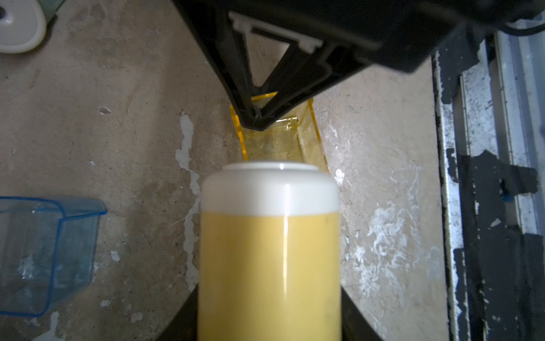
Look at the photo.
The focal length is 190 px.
> Guess how far the point at (492, 69) is from the lens. No need to be exact.
6 in
> Let me know the depth of the point at (127, 64). No need to be exact.
6 in
> Need the farther of the point at (401, 140) and the point at (223, 52) from the camera.
The point at (401, 140)
> Compute the depth of the point at (383, 249) in camera coordinates. No need to be exact.
5 in
> The point at (119, 123) — depth? No need to be exact.
6 in
